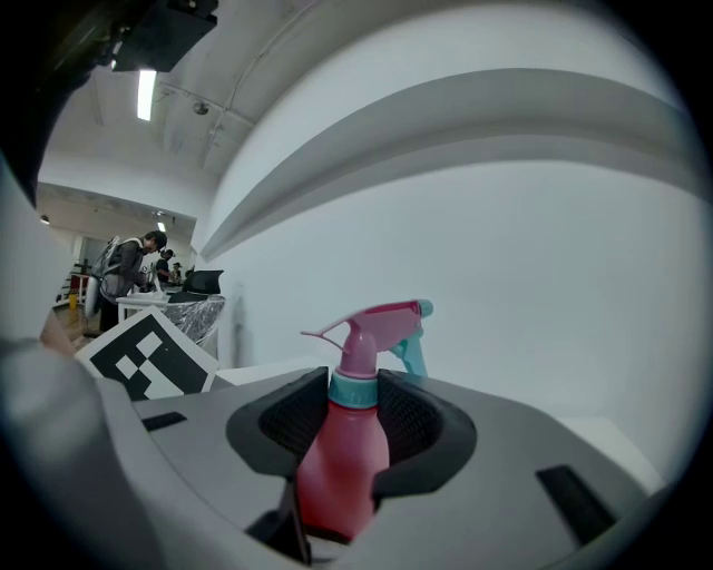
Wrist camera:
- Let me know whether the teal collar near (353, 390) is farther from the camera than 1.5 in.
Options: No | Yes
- Yes
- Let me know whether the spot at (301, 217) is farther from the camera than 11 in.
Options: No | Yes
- Yes
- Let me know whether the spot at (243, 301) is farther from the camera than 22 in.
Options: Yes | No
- Yes
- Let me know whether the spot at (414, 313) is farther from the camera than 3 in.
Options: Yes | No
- Yes
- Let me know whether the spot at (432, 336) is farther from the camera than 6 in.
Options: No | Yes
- Yes
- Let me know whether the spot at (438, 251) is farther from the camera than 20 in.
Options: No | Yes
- No
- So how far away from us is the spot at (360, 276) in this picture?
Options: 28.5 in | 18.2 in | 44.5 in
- 18.2 in
